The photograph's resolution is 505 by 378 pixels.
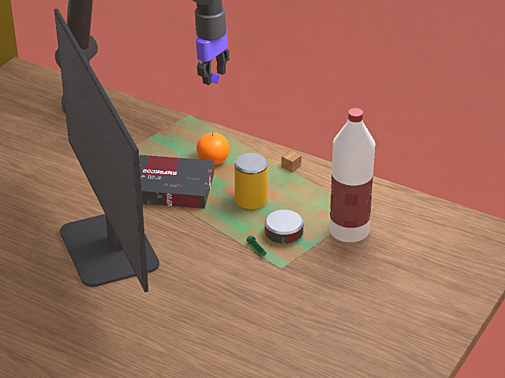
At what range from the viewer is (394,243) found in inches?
109.83

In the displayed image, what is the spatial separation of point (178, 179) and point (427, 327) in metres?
0.68

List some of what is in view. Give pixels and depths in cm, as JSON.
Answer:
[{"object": "cube", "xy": [291, 161], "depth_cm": 297.6}, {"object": "can", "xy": [251, 180], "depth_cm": 283.0}]

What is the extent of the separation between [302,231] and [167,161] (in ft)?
1.25

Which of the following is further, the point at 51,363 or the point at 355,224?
the point at 355,224

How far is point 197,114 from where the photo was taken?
4693 millimetres

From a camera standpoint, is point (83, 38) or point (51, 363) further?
point (83, 38)

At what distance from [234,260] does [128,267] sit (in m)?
0.23

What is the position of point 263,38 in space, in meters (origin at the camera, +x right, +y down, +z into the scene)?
(0.042, -0.599, 5.120)

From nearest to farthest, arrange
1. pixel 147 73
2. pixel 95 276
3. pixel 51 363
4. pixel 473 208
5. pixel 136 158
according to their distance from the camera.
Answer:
pixel 136 158
pixel 51 363
pixel 95 276
pixel 473 208
pixel 147 73

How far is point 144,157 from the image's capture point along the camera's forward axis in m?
2.98

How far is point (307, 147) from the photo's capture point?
14.845 feet

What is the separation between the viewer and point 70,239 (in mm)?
2789

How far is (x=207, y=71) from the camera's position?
2951 millimetres

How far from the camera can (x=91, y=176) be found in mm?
2755

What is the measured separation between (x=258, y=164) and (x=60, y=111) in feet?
2.07

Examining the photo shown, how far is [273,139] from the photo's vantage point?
14.974 ft

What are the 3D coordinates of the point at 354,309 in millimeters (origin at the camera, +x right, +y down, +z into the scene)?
(209, 246, 2624)
